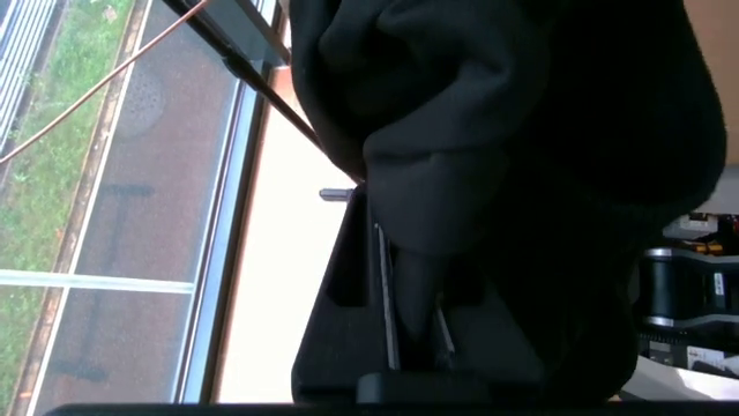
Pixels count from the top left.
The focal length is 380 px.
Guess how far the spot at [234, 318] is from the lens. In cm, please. 141.0
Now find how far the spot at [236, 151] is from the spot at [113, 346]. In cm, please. 78.4
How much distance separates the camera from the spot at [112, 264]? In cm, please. 105.1
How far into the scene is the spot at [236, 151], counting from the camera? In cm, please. 150.1
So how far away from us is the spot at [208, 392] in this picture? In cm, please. 135.2
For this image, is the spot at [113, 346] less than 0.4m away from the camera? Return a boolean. False
